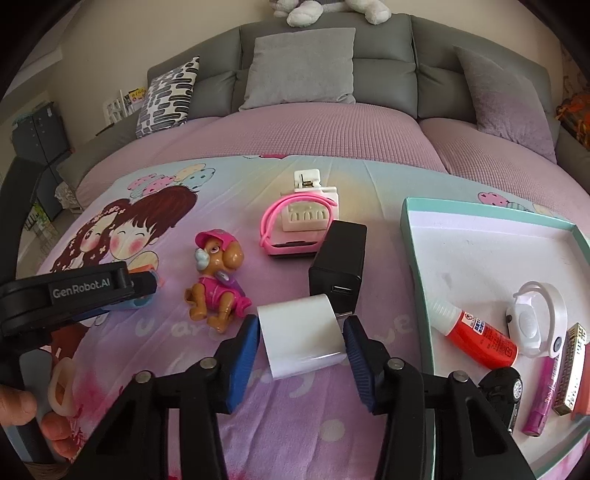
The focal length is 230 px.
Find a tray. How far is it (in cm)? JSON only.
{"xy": [490, 218], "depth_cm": 16.1}
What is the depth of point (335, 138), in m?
0.370
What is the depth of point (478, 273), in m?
0.144
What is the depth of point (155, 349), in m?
0.139
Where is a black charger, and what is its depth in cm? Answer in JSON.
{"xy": [341, 255], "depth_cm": 13.3}
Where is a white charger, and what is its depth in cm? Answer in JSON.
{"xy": [301, 338], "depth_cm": 11.0}
